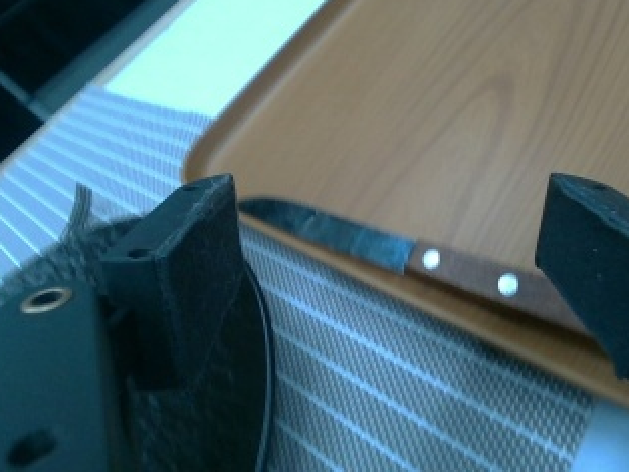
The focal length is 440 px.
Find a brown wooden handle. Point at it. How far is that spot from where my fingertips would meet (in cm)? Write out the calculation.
Where the fingertips would meet: at (387, 212), depth ≈ 10.8 cm
Brown wooden handle: at (517, 288), depth ≈ 13.1 cm
Forward = object depth - fingertip depth = 13.1 - 10.8 = 2.3 cm
Right of the fingertips ≈ 4.0 cm
Down from the fingertips ≈ 2.2 cm
Straight-line distance = sqrt(forward^2 + right^2 + down^2) = sqrt(2.3^2 + 4.0^2 + 2.2^2) = 5.1 cm
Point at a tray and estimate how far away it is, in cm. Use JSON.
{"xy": [437, 95], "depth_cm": 20.8}
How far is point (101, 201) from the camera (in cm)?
27.3
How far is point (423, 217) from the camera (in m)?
0.171
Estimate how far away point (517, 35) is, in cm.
21.3
